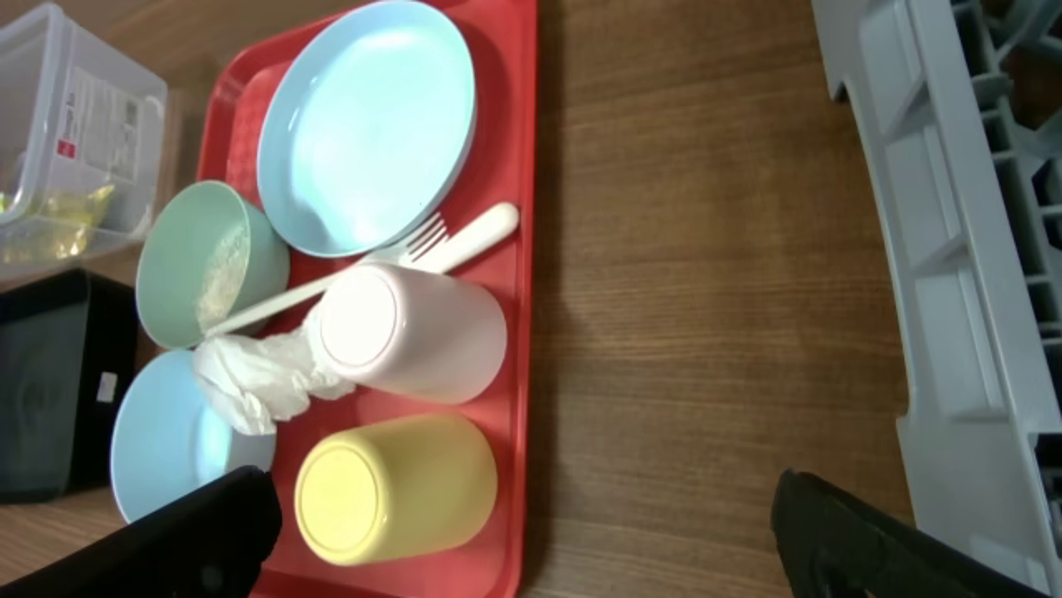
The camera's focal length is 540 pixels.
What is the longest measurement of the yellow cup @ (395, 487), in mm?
100 mm
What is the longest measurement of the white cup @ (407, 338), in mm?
101 mm
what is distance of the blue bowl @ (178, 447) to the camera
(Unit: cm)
39.1 cm
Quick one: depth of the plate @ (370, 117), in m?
0.385 m
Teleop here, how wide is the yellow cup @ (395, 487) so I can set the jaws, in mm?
60 mm
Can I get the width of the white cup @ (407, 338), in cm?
6.0 cm
